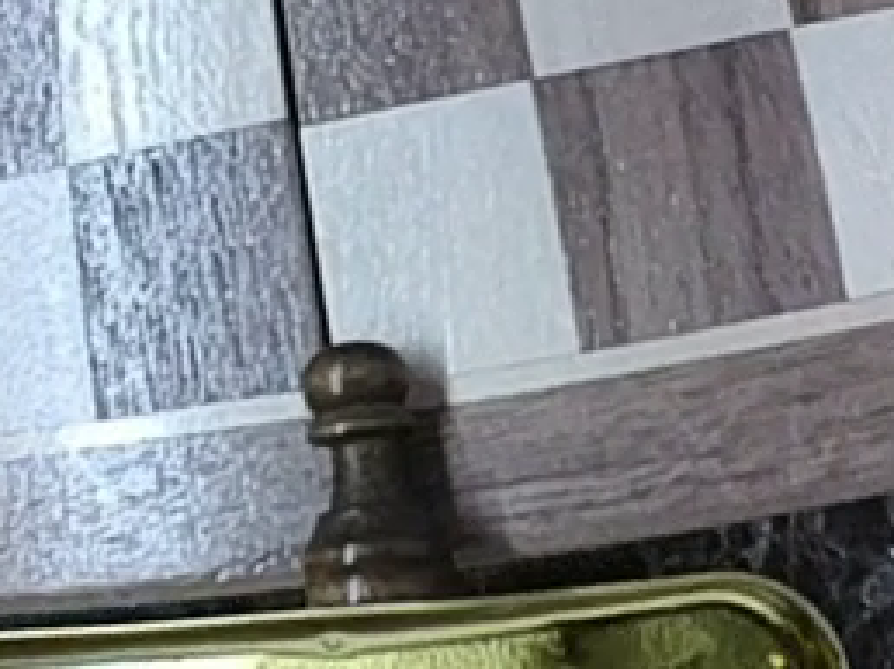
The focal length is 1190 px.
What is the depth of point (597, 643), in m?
0.143
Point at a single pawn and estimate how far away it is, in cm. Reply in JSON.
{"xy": [365, 469], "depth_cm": 12.1}
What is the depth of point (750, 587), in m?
0.132
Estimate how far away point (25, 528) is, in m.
0.133
